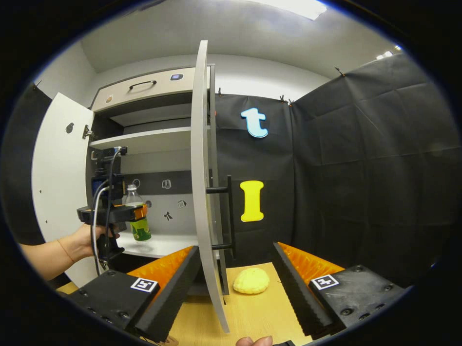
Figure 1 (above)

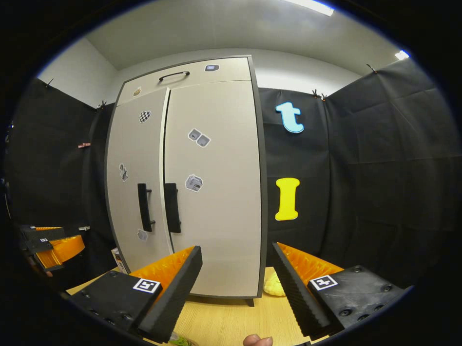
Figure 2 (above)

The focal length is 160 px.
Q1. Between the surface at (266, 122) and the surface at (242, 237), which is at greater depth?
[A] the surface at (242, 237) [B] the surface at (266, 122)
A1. [B]

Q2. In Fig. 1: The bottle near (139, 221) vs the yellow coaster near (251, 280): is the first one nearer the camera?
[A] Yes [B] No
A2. [A]

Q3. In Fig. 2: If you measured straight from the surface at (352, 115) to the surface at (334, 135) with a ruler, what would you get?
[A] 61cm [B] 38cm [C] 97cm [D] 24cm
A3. [D]

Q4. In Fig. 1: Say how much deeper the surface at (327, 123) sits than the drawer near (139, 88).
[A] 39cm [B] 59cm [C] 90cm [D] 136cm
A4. [A]

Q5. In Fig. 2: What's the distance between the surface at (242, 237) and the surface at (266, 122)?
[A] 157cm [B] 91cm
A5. [B]

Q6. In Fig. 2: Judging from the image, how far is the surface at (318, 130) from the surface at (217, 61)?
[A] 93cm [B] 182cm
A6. [A]

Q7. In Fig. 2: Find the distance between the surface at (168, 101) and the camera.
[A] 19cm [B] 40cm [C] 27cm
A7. [B]

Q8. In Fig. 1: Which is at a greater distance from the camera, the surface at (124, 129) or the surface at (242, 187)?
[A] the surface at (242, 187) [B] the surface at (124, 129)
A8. [A]

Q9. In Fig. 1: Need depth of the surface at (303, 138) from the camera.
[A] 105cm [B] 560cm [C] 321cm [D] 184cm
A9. [A]

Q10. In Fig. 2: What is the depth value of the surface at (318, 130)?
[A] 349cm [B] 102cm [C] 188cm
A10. [B]

